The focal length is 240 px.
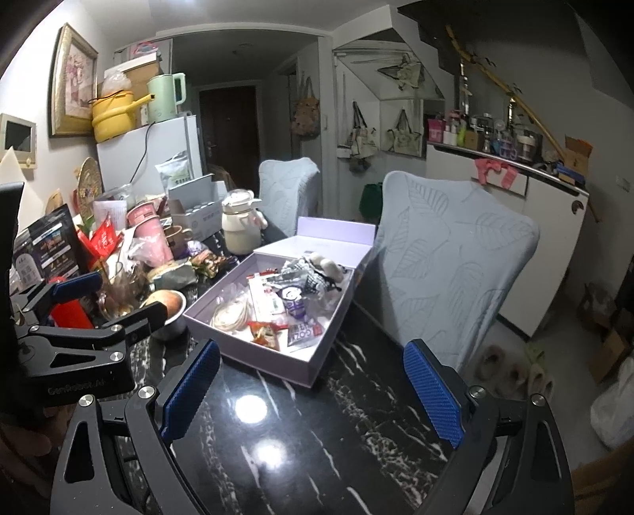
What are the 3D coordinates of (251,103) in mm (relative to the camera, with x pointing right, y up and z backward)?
(-965, 2645, -3138)

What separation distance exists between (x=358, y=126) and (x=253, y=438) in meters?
2.26

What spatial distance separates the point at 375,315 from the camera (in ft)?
2.17

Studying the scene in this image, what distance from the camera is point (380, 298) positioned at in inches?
25.80

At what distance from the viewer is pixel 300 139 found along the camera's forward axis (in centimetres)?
241.3

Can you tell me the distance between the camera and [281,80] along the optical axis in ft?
8.47

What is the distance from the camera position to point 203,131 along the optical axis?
3.06m

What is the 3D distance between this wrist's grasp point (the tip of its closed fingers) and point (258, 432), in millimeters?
210

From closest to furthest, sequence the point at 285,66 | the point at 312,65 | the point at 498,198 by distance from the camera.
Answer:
the point at 498,198 < the point at 312,65 < the point at 285,66

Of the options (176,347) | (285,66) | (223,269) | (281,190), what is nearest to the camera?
(176,347)

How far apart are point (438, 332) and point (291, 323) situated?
367 mm

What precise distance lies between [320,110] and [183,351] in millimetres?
2157

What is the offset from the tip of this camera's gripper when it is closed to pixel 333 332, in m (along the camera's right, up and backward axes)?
(0.031, -0.059, -0.234)

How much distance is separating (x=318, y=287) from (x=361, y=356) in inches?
4.94

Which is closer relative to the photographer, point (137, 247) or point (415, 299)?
point (137, 247)

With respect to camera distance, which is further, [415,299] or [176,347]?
[415,299]

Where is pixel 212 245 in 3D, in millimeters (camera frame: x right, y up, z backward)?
(-302, 76, -693)

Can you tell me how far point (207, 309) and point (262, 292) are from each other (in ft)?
0.35

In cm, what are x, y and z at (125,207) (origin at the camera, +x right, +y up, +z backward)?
(-53.3, 18.0, -52.8)

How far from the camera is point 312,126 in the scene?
2.00 m

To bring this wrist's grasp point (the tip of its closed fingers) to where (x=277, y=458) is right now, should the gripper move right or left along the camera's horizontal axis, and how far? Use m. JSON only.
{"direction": "left", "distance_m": 0.041}

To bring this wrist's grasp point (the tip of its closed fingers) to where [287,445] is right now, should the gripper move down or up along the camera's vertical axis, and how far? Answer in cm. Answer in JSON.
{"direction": "down", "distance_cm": 16.8}

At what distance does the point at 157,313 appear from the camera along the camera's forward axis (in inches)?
5.32

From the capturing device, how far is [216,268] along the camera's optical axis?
0.53m

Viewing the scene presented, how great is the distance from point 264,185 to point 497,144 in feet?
4.84

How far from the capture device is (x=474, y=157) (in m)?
1.17
